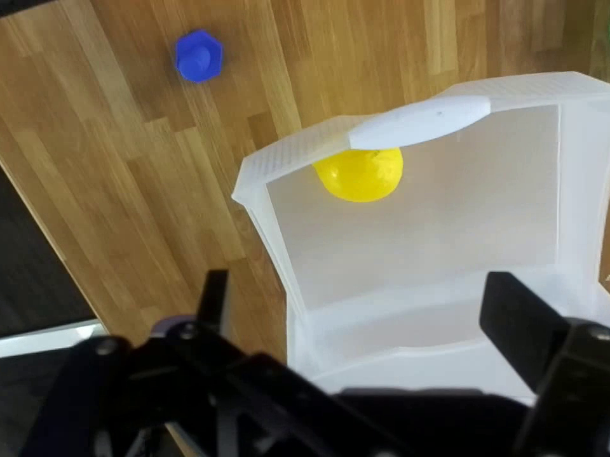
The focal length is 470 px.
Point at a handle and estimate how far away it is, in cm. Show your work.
Pixel: (419, 121)
Opposite edges: (347, 142), (490, 103)
Span in pixels = sqrt((490 - 347)^2 + (142 - 103)^2) = 148 px
Real span ≈ 8.6 cm
Distance from the camera = focal length * real span / span in pixels = 470 * 8.6 / 148 = 27.3 cm
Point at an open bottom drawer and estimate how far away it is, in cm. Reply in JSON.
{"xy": [469, 215], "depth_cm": 39.7}
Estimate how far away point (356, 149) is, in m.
0.31
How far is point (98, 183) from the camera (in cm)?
55.4
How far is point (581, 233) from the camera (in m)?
0.35
